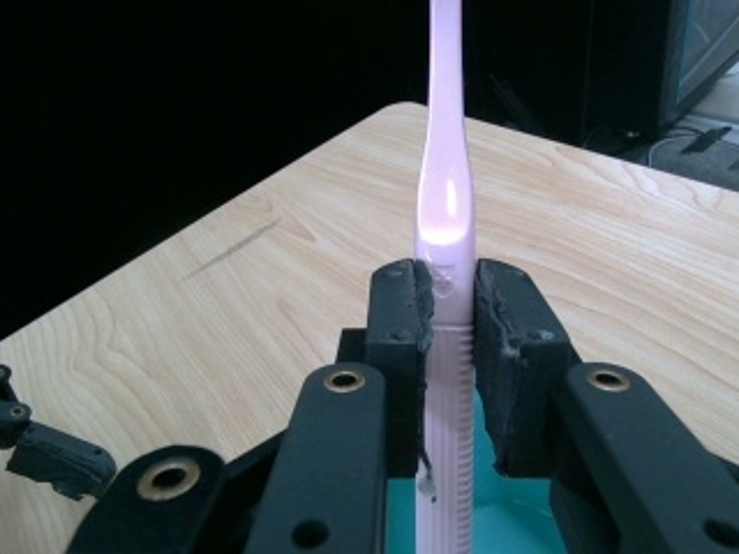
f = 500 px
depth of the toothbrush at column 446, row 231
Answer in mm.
Its depth is about 94 millimetres.
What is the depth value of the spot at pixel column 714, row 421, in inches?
It's roughly 8.1 inches from the lens.
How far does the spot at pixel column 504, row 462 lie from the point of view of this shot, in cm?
Roughly 8.0 centimetres from the viewpoint.
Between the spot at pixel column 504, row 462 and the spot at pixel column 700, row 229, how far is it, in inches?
The distance is about 10.9 inches.
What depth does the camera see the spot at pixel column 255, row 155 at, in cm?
The camera is 89.2 centimetres from the spot at pixel column 255, row 155.
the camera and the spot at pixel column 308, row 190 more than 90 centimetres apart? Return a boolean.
false
